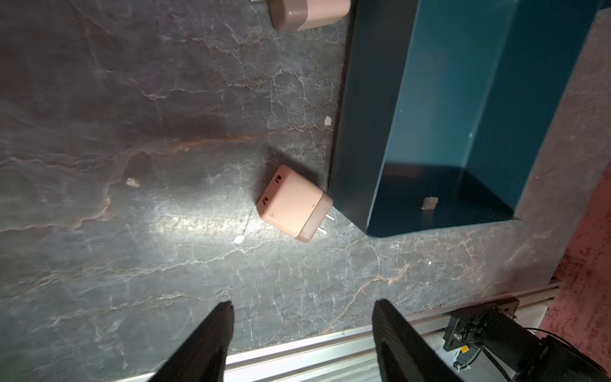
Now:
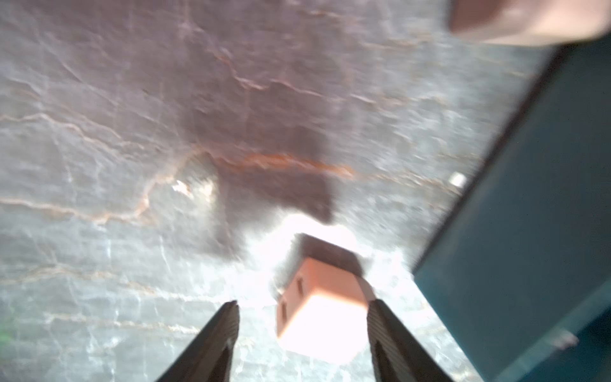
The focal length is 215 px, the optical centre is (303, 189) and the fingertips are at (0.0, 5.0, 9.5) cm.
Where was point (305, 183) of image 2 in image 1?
[220, 153]
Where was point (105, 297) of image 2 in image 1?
[97, 287]
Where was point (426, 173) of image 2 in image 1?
[303, 122]
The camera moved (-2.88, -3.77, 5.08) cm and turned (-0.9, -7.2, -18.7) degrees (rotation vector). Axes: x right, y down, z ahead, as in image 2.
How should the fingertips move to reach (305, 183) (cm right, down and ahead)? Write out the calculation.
Same point in image 1: (220, 153)
Lens distortion: small
Corrected for the turn = (220, 153) rotated by (0.9, 7.2, 18.7) degrees = (265, 131)
Parallax in y = 131 − 183 = -52 px
Pixels from centre = 131 − 189 = -58 px
Depth = (focal length × move down − pixels from centre × move ahead) / parallax = (215 × (-3.77) − (-58) × 5.08) / (-52) = (-810.55 − (-294.64)) / (-52) = -515.91 / (-52) = 9.9 cm
Right of the camera = (x − centre x) × depth / focal length = (305 − 303) × 9.9 / 215 = 0.1 cm
Down from the camera = (y − centre y) × depth / focal length = (183 − 189) × 9.9 / 215 = -0.3 cm
Offset = (right, down, depth) − fingertips = (0.1, -0.3, 9.9) − (0.0, 5.0, 9.5) = (0.1, -5.3, 0.4) cm
If I closed now, would that point be between the fingertips? no
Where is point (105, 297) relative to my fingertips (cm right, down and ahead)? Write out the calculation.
Same point in image 1: (97, 287)
Lens distortion: small
Corrected for the turn = (97, 287) rotated by (0.9, 7.2, 18.7) degrees = (127, 214)
Parallax in y = 214 − 297 = -83 px
Pixels from centre = 214 − 189 = 25 px
Depth = (focal length × move down − pixels from centre × move ahead) / parallax = (215 × (-3.77) − 25 × 5.08) / (-83) = (-810.55 − 127) / (-83) = -937.55 / (-83) = 11.3 cm
Right of the camera ≈ -10.4 cm
Down from the camera ≈ 5.3 cm
Offset = (right, down, depth) − fingertips = (-10.4, 5.3, 11.3) − (0.0, 5.0, 9.5) = (-10.4, 0.3, 1.8) cm
If I closed now, would that point be between the fingertips? no
